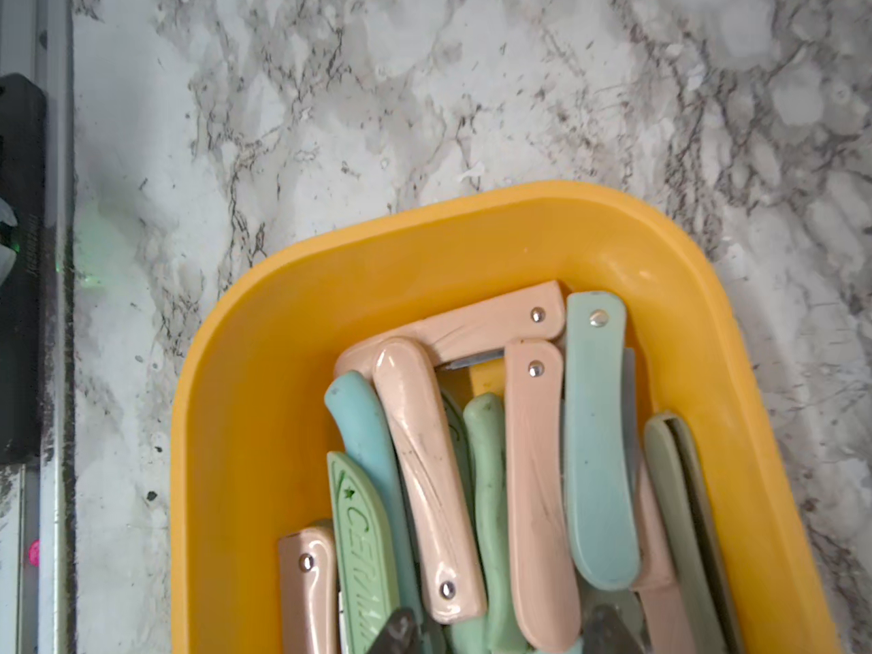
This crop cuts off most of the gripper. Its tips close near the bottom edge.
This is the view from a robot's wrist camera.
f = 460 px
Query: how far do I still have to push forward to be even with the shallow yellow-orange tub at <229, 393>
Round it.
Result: 7 centimetres from the fingertips.
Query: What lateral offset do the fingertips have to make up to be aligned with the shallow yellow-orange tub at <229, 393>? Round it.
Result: It's 9 centimetres left.
